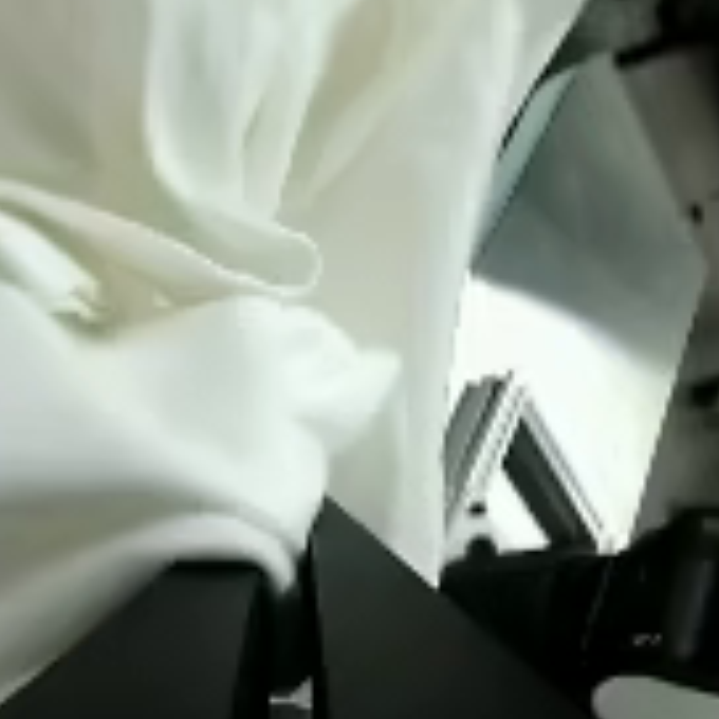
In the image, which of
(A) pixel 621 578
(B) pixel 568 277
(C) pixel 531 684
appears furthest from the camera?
(B) pixel 568 277

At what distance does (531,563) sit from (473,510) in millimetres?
83

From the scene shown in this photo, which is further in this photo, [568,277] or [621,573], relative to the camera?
[568,277]

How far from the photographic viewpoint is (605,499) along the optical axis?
2.810 ft

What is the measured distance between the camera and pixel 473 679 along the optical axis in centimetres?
11.8

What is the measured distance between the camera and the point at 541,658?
0.590 metres

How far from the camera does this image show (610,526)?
85.4cm

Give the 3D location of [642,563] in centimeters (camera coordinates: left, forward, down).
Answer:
(-12.7, 58.4, 9.2)

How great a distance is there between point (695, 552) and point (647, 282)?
426 mm

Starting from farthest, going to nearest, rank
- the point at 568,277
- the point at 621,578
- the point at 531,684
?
the point at 568,277 > the point at 621,578 > the point at 531,684

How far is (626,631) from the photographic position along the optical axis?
0.563 meters

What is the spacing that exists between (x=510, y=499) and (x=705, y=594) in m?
0.194

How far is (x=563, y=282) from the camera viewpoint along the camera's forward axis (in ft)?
2.814

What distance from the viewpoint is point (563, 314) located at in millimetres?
851

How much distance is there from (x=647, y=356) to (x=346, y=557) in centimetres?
83.2

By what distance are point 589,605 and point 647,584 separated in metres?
0.028

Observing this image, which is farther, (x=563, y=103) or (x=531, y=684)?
(x=563, y=103)

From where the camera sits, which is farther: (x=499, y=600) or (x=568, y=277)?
(x=568, y=277)

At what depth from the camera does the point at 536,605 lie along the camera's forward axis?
601 millimetres

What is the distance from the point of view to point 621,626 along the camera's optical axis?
1.858ft

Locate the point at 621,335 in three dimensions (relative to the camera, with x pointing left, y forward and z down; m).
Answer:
(-0.186, 0.919, -0.017)

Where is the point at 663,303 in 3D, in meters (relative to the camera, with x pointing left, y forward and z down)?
(-0.232, 0.988, -0.043)

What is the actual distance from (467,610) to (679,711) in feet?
0.409
